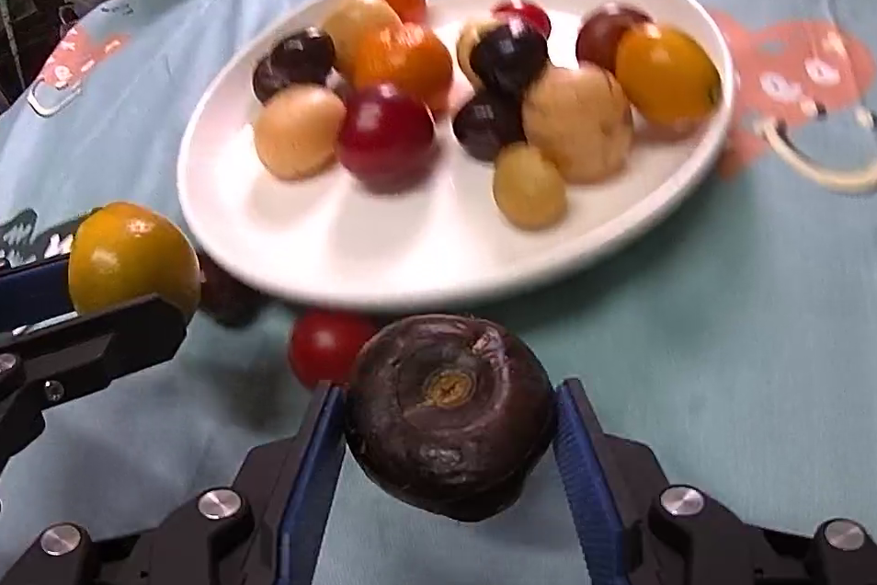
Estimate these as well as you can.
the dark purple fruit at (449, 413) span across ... 4.3 cm
